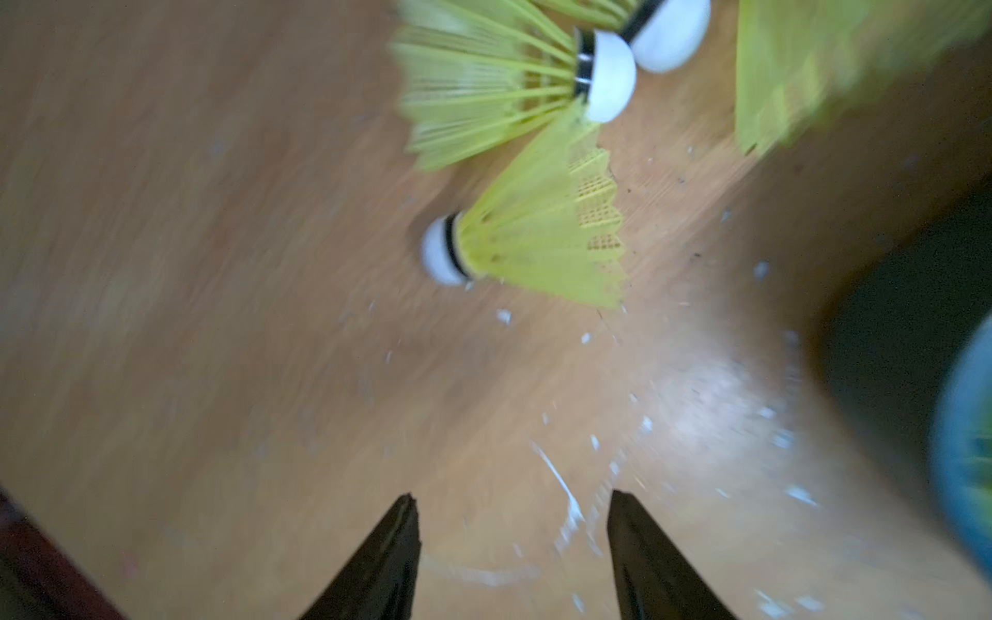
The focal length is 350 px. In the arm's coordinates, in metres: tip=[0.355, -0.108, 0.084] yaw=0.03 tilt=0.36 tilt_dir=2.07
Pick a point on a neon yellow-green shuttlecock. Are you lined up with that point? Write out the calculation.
Neon yellow-green shuttlecock: at (821, 55)
Where the gripper would land: (530, 398)
Error right in the picture ≈ 0.104 m
Error up in the picture ≈ 0.131 m
Picture right, in the arm's axes = (cos(yaw), sin(yaw)) = (cos(0.03), sin(0.03)) = (1.000, 0.030)
Picture up, in the arm's axes = (-sin(yaw), cos(yaw)) = (-0.030, 1.000)
Move = error right × picture right + error up × picture up = 0.104 × (1.000, 0.030) + 0.131 × (-0.030, 1.000) = (0.100, 0.134) m
New position = tip + move = (0.355, -0.108) + (0.100, 0.134) = (0.455, 0.026) m
Length of the move = √(0.100² + 0.134²) = 0.167 m
Lined up (within 0.02 m)? 0.167 ≥ 0.02, so no
